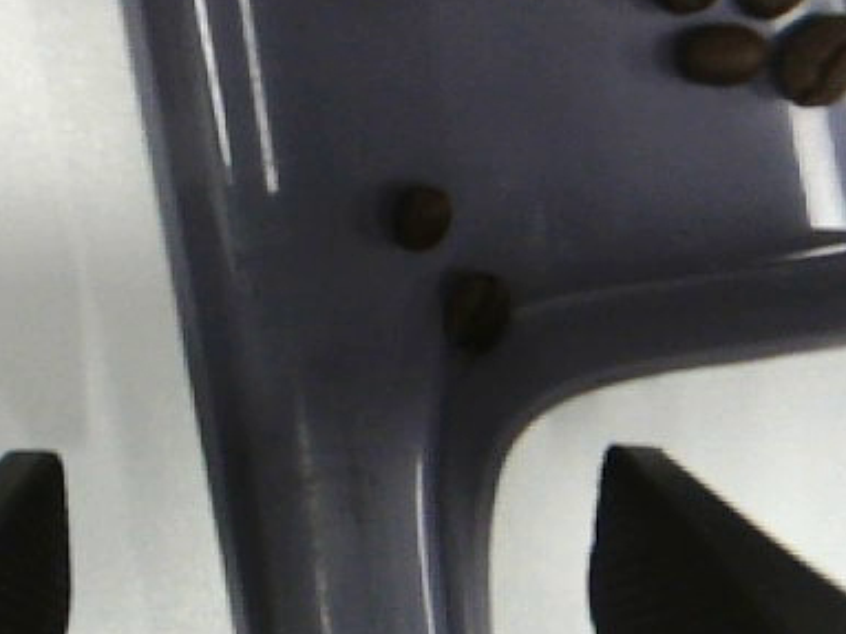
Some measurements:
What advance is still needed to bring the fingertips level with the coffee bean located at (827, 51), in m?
0.028
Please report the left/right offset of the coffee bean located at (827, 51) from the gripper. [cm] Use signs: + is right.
6.0
